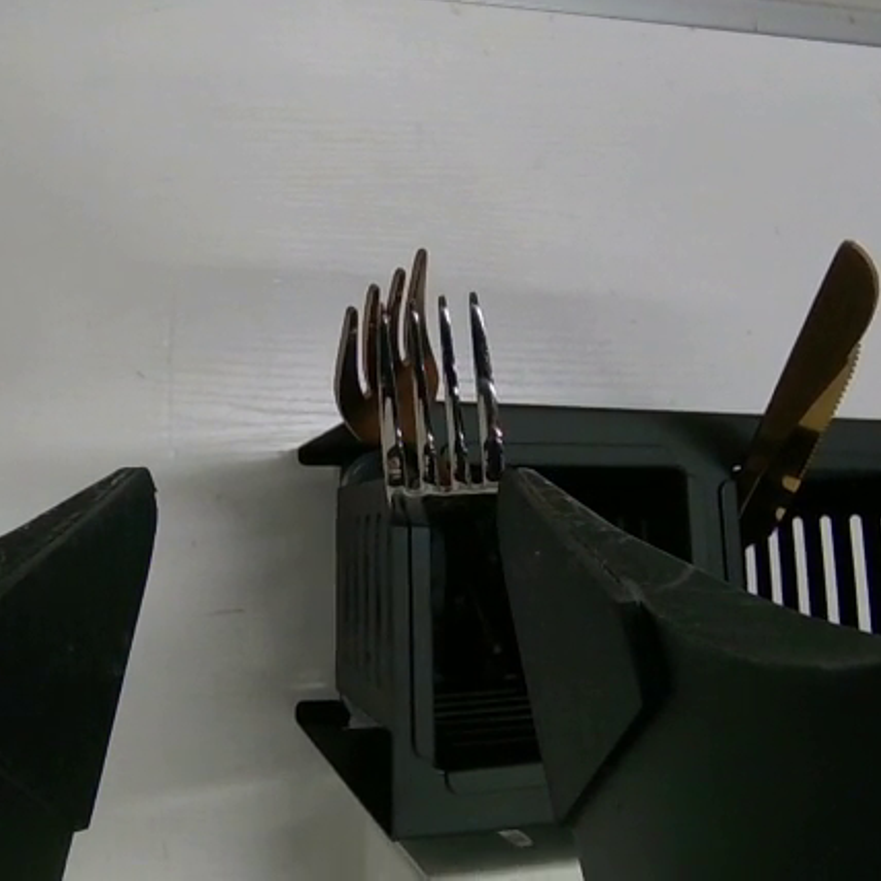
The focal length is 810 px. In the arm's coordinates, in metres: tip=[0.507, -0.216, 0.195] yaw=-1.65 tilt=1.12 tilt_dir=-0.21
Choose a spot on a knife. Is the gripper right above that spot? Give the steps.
Knife: pixel (824, 357)
Where the gripper would land: (221, 532)
Error right in the image ≈ 0.123 m
Error up in the image ≈ 0.033 m
Image right, in the arm's axes = (cos(yaw), sin(yaw)) = (cos(-1.65), sin(-1.65)) = (-0.079, -0.997)
Image up, in the arm's axes = (-sin(yaw), cos(yaw)) = (0.997, -0.079)
Move = error right × image right + error up × image up = 0.123 × (-0.079, -0.997) + 0.033 × (0.997, -0.079) = (0.023, -0.125) m
New position = tip + move = (0.507, -0.216) + (0.023, -0.125) = (0.530, -0.341) m
Distance to move = √(0.023² + (-0.125)²) = 0.127 m
Lined up (within 0.02 m)? 0.127 ≥ 0.02, so no
